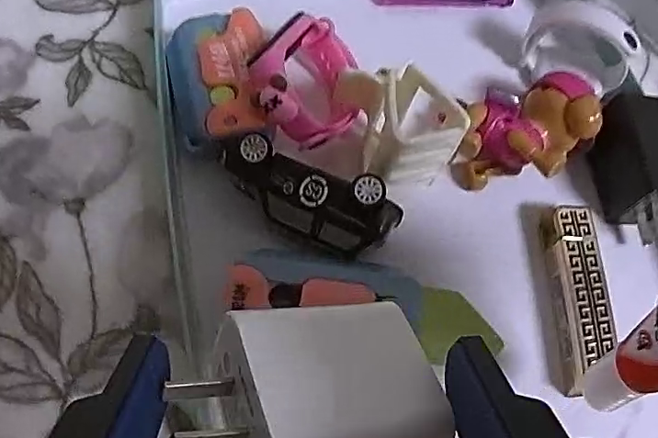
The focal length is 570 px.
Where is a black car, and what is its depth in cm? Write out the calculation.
Position in the image: (338, 215)
Edge pixels: (223, 165), (392, 228)
Size in the image = √((392 − 223)² + (228 − 165)²) = 180 px
Actual size ≈ 6.5 cm
Distance from the camera = focal length × actual size / size in the image = 570 × 6.5 / 180 = 20.6 cm
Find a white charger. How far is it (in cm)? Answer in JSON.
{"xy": [333, 406], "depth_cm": 10.6}
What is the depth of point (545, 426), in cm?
8.3
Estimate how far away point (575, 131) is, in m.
0.223
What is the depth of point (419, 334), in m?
0.194
